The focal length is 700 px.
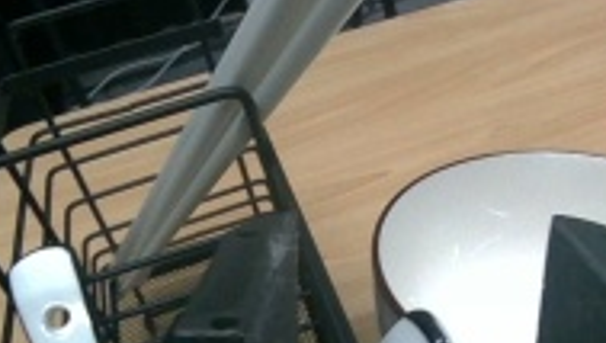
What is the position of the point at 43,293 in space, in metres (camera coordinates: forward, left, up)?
(0.177, 0.065, -0.031)

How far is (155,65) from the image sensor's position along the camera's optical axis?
209.7 cm

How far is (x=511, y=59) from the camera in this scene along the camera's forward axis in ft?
1.53

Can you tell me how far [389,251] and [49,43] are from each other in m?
1.50

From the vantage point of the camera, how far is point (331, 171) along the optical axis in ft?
1.32

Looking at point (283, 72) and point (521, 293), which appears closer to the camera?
point (283, 72)

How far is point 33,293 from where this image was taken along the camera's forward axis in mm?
177

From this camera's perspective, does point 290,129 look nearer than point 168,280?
No

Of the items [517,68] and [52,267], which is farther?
[517,68]

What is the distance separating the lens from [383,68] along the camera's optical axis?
0.49 m

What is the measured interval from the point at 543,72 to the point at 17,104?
1.29m

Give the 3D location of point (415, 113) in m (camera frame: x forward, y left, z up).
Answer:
(0.437, -0.070, 0.035)

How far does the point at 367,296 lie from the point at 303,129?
0.528ft

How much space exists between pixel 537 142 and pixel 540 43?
12.3cm

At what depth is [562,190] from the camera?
0.23m

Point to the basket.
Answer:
(97, 168)

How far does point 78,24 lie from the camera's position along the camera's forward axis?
2.14m

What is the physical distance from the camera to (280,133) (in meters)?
0.45
